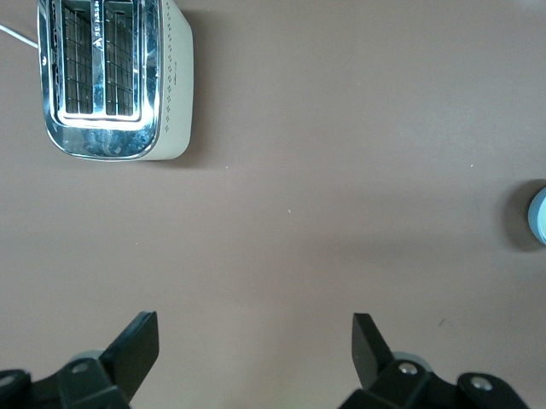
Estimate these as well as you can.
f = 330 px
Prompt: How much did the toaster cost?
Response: Can't tell from the photo.

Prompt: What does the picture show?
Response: A view past two black gripper fingers of a toaster and a partly visible light blue object on a plain greyish-beige surface.

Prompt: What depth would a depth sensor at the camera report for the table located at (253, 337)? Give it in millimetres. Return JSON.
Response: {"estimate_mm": 656}

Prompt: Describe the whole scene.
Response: A white and chrome toaster with two slots sits at the upper left of a plain greyish-beige surface, with a white cord running off the left edge. A light blue rounded object is partly visible at the right edge. Two black gripper fingers reach in from the bottom corners.

